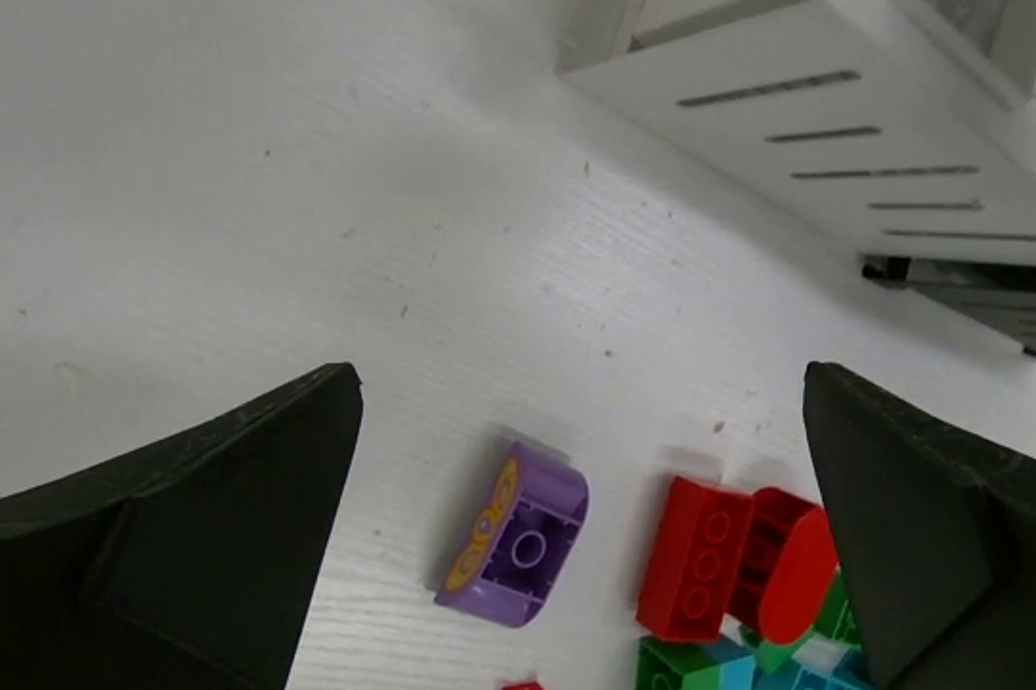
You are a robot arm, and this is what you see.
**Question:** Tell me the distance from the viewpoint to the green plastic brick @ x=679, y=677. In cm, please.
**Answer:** 30.7 centimeters

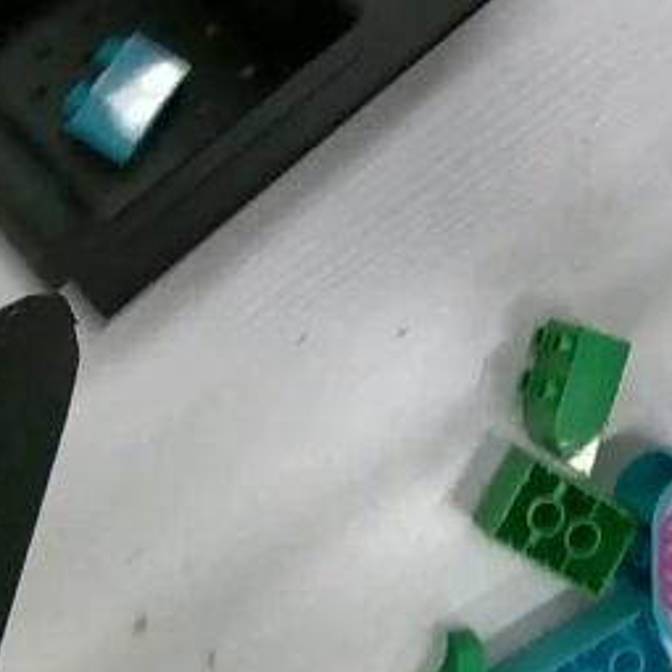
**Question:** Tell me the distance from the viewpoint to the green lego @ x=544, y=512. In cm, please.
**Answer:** 35.7 centimeters

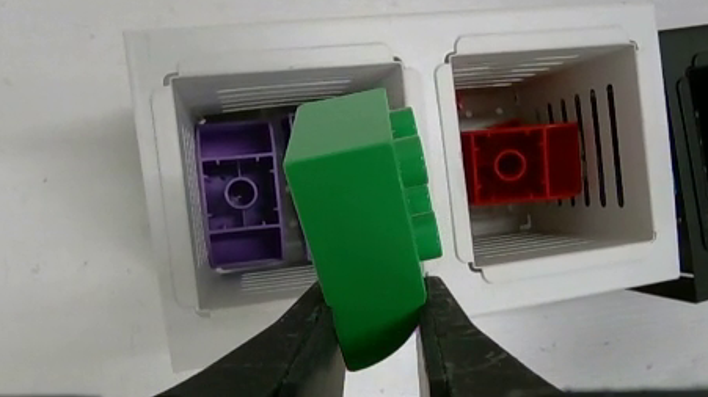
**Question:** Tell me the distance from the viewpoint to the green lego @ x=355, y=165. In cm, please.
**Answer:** 10.6 centimeters

